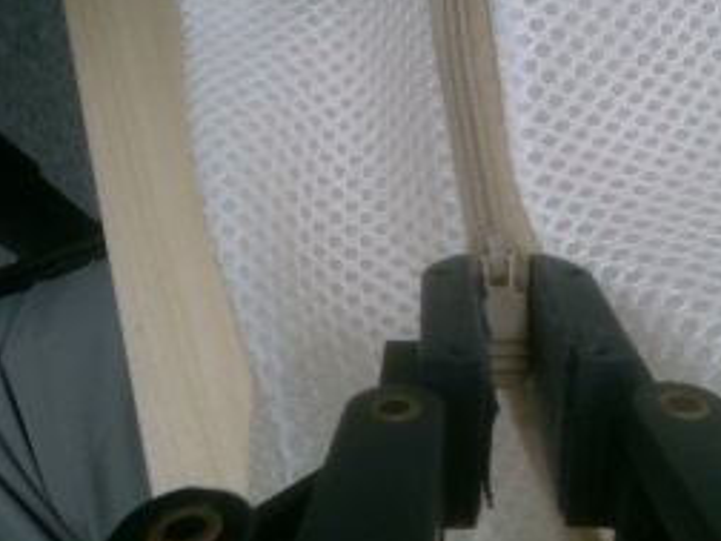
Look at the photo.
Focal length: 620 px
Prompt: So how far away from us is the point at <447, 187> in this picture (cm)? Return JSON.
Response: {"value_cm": 12.0}

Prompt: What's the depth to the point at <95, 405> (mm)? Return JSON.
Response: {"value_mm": 228}

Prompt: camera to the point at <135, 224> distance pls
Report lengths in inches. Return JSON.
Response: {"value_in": 6.8}

